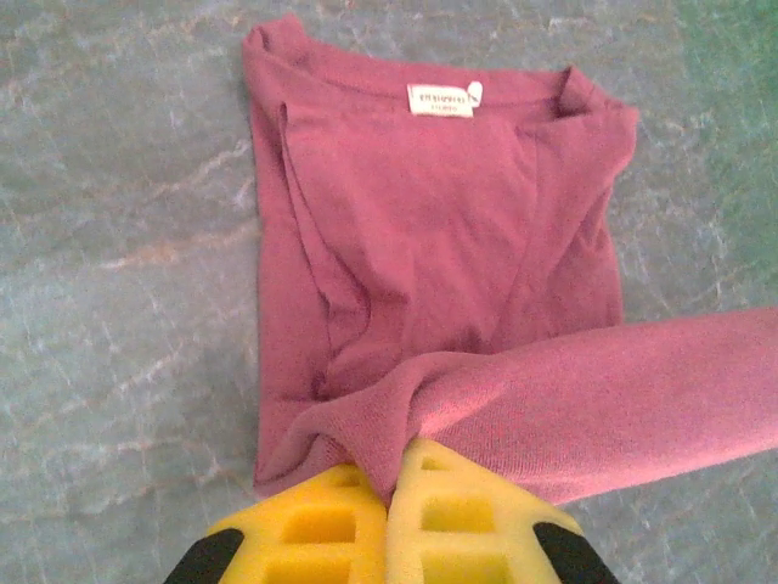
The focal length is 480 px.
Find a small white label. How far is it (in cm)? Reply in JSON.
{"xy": [430, 100], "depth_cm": 27.5}
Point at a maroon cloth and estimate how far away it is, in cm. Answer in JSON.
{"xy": [441, 292], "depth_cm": 25.7}
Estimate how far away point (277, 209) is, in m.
0.234
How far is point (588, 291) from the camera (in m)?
0.279
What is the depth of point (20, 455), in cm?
18.9
